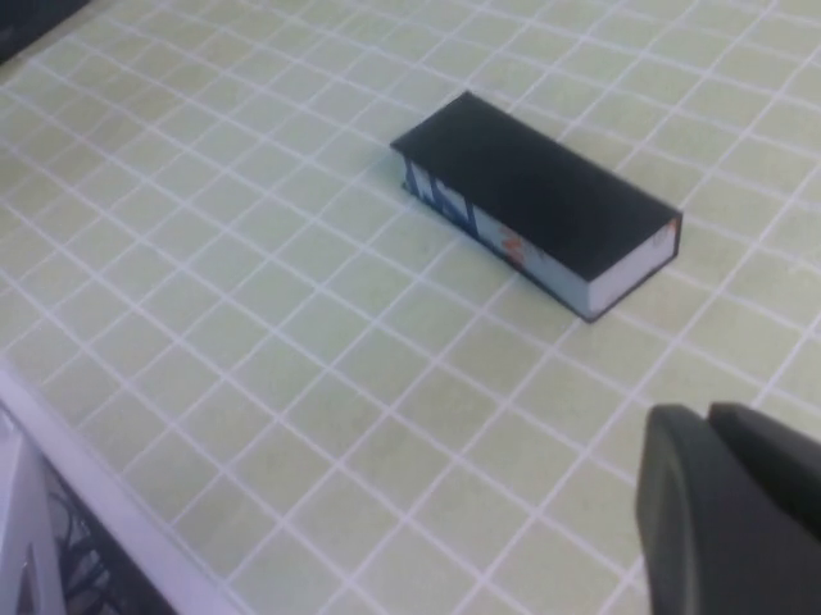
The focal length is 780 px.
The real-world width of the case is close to 7.4 cm.
